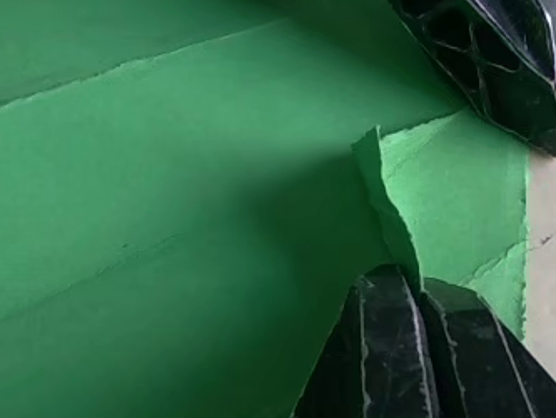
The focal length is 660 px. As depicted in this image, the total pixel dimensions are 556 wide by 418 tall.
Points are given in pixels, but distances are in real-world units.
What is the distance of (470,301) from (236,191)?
1.78 inches

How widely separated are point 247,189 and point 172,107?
2.0 centimetres

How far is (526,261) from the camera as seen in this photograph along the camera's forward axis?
0.361ft

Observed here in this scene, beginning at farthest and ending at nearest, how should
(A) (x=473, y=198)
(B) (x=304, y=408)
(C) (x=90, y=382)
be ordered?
(A) (x=473, y=198) > (C) (x=90, y=382) > (B) (x=304, y=408)

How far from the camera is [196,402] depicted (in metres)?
0.094

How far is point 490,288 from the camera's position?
10.6 cm

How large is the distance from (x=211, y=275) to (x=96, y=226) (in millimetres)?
19

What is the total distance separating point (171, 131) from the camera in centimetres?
11.5

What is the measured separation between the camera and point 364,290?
86mm

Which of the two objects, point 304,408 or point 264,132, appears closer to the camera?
point 304,408

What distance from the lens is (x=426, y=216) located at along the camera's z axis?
0.114 meters

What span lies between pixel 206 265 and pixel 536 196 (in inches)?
2.44

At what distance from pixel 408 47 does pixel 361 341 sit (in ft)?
0.266

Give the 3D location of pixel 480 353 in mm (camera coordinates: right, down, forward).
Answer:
(22, 16, 70)

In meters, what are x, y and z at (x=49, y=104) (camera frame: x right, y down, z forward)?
(-0.038, -0.017, 0.114)

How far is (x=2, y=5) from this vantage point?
0.403 ft

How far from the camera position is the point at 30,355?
95 mm

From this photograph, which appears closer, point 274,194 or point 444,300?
point 444,300

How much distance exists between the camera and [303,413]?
7.0 centimetres

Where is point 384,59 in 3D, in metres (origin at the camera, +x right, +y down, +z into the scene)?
(0.022, -0.031, 0.133)

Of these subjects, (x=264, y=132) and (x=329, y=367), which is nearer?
(x=329, y=367)

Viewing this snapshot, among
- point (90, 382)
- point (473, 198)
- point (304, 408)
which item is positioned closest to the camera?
point (304, 408)

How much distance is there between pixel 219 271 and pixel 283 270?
10mm
